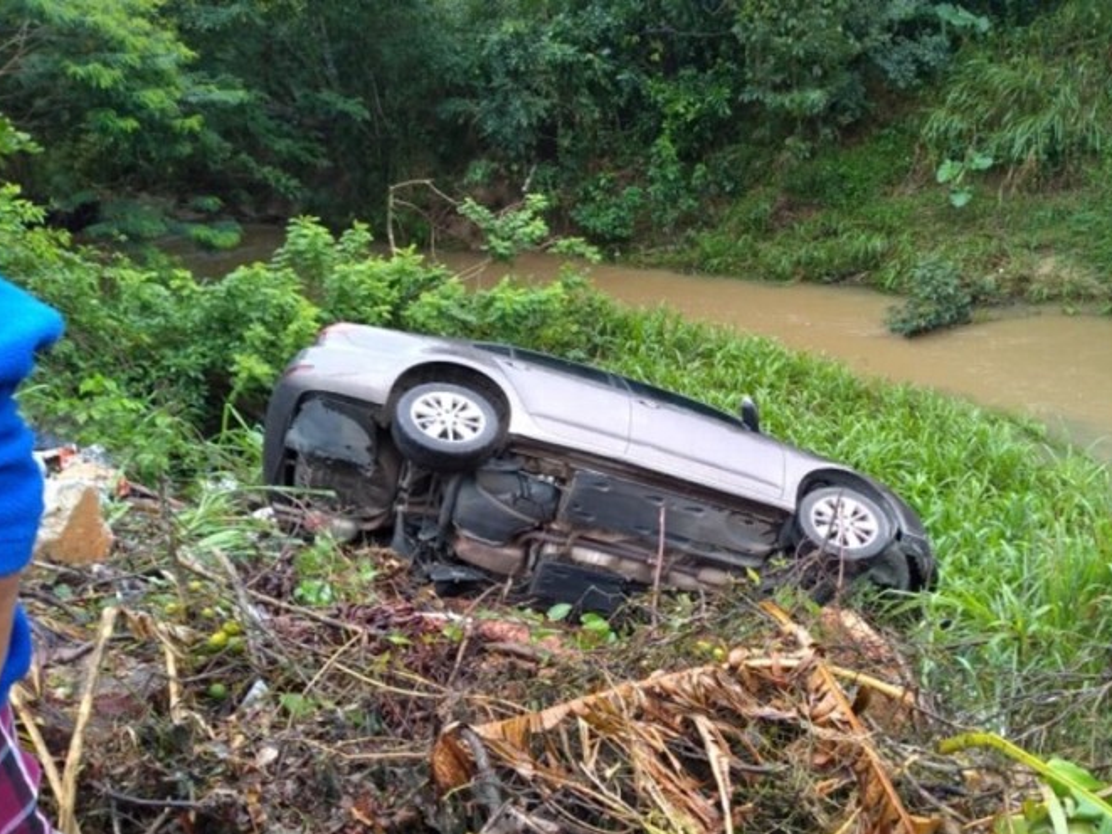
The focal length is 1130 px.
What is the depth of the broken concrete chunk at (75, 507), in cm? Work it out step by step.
Opposite edges: (70, 447), (70, 566)
True size ≈ 33.8 cm
Size in the image = 566 − 447 = 119 px
Depth = focal length × true size ÷ size in the image = 1130 × 33.8 ÷ 119 = 321.0 cm
